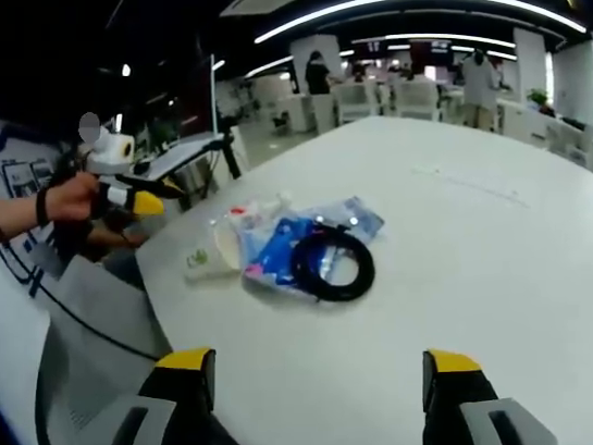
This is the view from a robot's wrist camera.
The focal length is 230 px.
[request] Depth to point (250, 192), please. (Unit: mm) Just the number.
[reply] 580
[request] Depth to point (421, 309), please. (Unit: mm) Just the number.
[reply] 217
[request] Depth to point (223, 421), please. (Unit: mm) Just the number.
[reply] 163
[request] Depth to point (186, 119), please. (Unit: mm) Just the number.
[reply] 676
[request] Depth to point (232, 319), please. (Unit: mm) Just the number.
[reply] 274
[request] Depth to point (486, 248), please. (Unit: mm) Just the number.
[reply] 252
